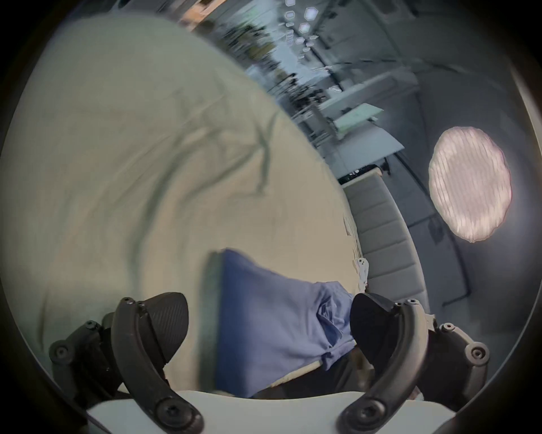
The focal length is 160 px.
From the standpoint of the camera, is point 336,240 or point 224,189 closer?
point 224,189

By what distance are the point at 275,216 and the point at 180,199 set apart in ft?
0.560

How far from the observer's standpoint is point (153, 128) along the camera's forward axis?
0.485 ft

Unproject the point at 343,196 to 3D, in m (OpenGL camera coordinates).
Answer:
(0.533, 0.155, -1.107)

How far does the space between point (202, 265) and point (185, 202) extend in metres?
0.070

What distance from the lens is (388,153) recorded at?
7.334ft

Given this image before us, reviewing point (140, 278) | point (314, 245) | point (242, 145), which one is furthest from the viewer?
point (314, 245)

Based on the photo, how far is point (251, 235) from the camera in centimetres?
22.0

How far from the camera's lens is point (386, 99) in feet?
12.462

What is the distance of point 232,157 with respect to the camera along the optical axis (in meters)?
0.253

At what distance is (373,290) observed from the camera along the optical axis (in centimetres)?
75.7

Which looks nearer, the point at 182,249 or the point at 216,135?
the point at 182,249

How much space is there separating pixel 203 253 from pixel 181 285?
42mm

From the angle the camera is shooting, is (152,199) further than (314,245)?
No

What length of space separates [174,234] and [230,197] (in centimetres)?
9.8

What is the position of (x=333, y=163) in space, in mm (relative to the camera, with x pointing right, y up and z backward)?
(1363, 1203, -3258)

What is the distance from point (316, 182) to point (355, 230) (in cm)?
56.4

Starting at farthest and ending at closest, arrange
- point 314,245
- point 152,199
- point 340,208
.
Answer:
1. point 340,208
2. point 314,245
3. point 152,199

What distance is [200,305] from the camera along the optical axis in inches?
5.07

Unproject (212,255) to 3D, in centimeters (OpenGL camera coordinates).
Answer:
(-6.3, -4.0, -16.1)

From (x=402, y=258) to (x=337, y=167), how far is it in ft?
8.957

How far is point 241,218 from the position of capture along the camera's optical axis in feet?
0.712

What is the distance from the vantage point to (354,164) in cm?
274.0
